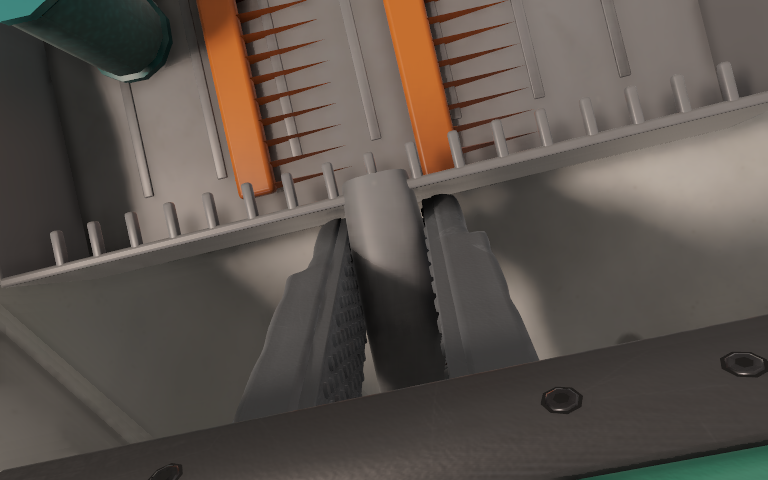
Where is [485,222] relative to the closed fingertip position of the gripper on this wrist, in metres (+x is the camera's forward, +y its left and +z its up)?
(0.070, -0.043, 0.008)

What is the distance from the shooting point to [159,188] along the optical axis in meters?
0.215

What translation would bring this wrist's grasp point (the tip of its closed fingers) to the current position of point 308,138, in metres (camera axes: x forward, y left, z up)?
(0.023, 0.032, 0.038)

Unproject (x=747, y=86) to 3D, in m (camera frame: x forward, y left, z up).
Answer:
(0.177, -0.115, 0.048)

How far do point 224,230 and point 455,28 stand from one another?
11.0cm

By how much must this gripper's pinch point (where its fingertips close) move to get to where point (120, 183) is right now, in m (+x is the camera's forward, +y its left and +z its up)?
(0.032, 0.106, 0.022)

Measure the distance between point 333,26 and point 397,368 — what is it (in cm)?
12.9

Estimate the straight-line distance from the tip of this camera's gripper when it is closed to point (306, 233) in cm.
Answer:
8.9

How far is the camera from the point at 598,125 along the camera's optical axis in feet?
0.648

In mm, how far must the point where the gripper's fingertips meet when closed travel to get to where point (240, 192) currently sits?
62

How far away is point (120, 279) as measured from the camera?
0.900 feet

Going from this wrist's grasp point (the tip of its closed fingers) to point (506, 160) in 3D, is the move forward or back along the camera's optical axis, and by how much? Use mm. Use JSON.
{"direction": "back", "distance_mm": 29}

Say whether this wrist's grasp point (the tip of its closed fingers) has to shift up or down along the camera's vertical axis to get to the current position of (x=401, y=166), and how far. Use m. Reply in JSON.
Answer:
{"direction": "up", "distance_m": 0.027}

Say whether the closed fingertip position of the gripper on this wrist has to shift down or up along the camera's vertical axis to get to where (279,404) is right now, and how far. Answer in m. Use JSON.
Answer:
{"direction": "down", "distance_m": 0.028}

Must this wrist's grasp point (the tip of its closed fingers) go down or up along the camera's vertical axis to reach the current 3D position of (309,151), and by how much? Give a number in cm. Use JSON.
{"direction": "up", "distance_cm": 3.3}

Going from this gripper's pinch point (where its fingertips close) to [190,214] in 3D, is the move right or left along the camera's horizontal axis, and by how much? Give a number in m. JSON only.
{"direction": "left", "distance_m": 0.078}

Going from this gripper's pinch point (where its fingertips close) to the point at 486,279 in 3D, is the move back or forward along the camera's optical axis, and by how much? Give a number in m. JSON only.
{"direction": "back", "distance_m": 0.067}

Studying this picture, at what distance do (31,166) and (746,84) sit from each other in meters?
0.241

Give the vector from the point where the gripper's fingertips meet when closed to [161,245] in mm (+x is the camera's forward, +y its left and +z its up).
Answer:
(-18, 70, -2)

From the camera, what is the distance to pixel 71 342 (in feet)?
0.909
